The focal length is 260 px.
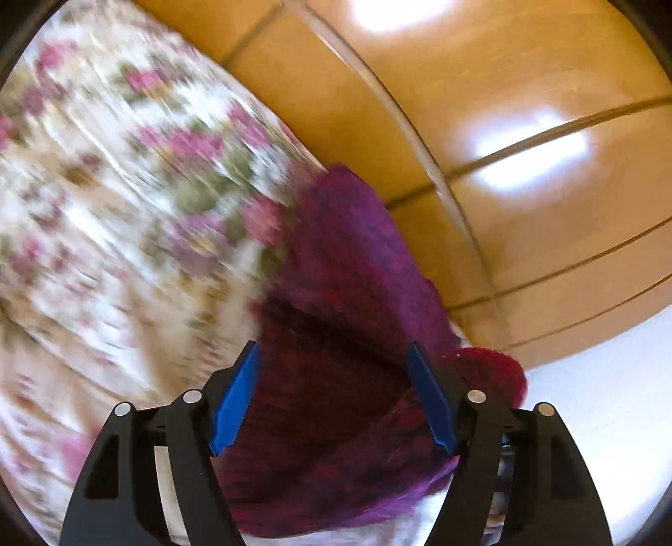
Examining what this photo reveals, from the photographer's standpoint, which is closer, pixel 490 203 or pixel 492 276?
pixel 490 203

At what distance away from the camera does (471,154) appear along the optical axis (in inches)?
13.96

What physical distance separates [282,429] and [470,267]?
1.810ft

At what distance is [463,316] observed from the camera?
0.714 m

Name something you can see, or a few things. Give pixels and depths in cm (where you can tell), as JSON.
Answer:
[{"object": "wooden headboard", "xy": [504, 125], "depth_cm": 29.7}, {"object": "maroon knitted garment", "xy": [331, 378]}]

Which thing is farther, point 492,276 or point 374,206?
point 492,276

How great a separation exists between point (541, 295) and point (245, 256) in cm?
77.4

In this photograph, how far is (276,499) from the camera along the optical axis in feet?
0.403

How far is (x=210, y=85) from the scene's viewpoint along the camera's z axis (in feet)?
0.680

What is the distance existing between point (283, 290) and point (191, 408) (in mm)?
136

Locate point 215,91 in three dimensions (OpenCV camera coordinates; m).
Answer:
(-0.138, -0.215, 0.213)

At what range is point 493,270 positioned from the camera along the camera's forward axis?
1.798 feet

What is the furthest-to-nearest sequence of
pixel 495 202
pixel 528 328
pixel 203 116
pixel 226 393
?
pixel 528 328
pixel 495 202
pixel 203 116
pixel 226 393

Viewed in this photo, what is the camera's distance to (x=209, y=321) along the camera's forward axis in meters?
0.166

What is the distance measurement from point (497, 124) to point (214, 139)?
1.330 ft

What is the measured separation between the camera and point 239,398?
85 millimetres

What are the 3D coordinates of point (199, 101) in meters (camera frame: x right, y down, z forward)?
(-0.143, -0.187, 0.193)

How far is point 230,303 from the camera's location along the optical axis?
18.4 cm
